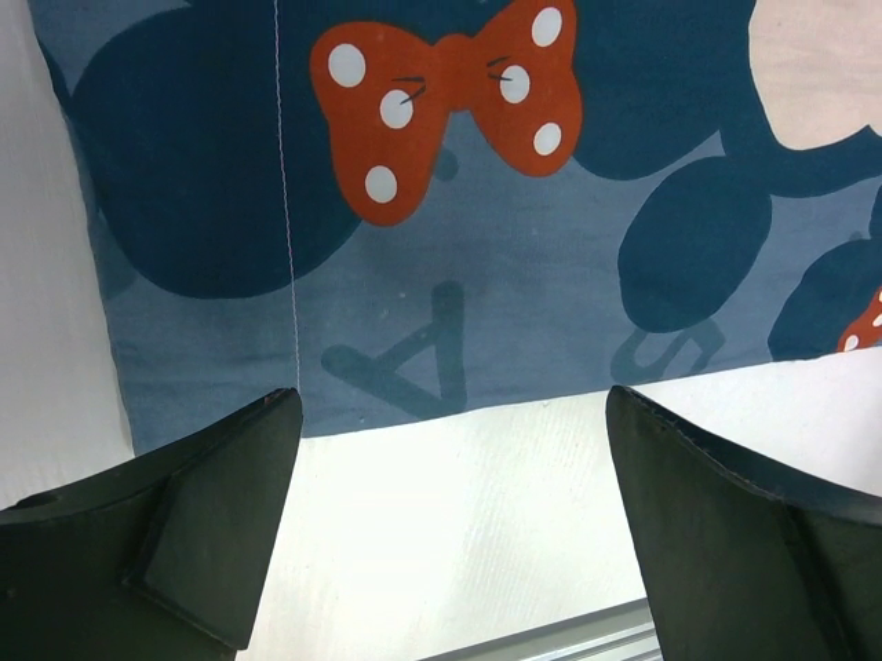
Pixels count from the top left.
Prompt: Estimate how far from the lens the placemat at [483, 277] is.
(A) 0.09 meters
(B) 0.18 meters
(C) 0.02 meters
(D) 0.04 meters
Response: B

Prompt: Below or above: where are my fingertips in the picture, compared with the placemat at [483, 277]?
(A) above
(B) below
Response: B

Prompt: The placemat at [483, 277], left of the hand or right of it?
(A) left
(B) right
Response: B

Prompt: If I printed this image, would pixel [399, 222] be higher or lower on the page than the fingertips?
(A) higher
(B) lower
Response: A

